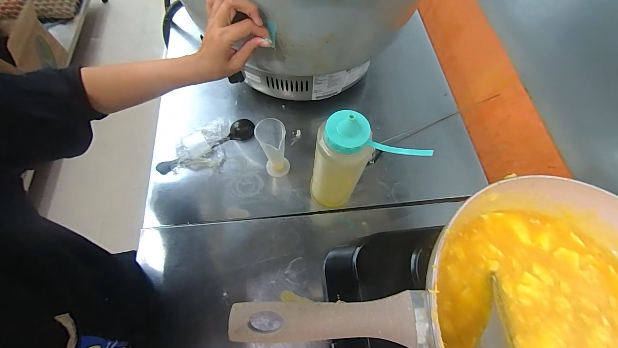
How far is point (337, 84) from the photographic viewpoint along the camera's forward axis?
555mm

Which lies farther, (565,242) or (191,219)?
(191,219)

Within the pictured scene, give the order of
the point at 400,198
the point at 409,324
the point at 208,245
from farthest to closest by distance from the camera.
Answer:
the point at 400,198 → the point at 208,245 → the point at 409,324

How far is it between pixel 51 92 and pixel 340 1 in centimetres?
38.8

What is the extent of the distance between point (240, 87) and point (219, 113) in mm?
83

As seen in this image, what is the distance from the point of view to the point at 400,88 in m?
0.658

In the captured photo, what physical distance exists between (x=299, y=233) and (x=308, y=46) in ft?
1.050

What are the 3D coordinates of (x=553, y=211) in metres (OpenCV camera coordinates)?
(0.321, 0.049, 0.348)

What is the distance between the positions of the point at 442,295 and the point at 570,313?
0.481 feet

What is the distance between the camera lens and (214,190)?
541 mm

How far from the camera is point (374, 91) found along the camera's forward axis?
2.196 ft

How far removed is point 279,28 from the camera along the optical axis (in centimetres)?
36.9

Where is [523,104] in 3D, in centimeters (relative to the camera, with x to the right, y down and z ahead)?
(50.2, -16.3, 62.2)

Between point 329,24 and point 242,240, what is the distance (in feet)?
1.262

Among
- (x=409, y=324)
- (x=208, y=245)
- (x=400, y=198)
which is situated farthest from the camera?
(x=400, y=198)

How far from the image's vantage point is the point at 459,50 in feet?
2.712

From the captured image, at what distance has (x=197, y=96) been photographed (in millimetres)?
637

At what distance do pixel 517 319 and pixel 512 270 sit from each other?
5.3 centimetres

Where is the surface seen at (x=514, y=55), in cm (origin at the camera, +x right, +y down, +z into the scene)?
(48.9, -28.3, 63.4)

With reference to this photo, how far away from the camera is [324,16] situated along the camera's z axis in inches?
13.94

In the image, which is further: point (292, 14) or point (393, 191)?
point (393, 191)

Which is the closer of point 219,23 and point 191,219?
point 219,23

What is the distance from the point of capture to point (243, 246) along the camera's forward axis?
49.1 cm
